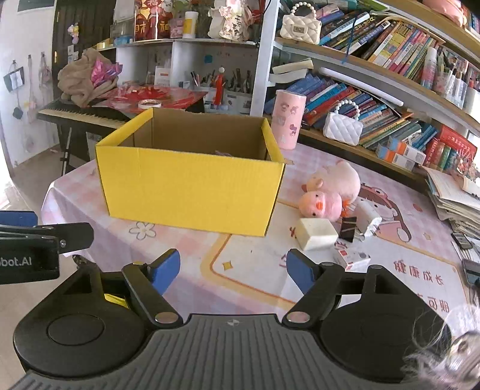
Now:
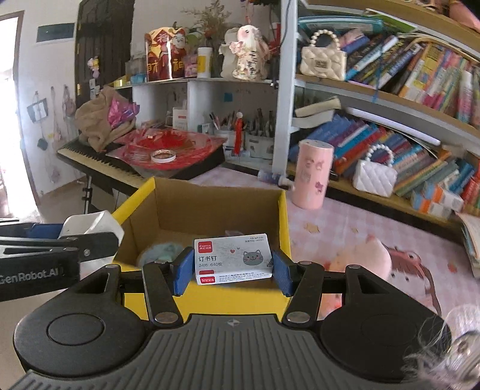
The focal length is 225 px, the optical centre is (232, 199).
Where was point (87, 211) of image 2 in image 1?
[64, 172]
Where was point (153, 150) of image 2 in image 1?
[139, 100]
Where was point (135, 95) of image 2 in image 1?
[119, 56]
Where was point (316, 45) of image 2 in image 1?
[295, 14]
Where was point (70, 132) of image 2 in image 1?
[45, 100]
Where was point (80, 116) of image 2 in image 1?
[63, 77]
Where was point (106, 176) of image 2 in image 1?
[93, 124]
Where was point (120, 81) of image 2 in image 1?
[103, 44]
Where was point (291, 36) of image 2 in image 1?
[274, 5]
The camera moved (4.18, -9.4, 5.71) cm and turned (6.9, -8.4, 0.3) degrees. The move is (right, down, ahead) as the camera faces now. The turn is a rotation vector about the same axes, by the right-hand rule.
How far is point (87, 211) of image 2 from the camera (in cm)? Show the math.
Match in image 1: (64, 172)
Lens distortion: too large to triangulate
Estimated depth ≈ 117.7 cm
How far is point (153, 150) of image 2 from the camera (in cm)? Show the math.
Match in image 1: (139, 100)
Lens distortion: too large to triangulate
Estimated depth ≈ 70.8 cm
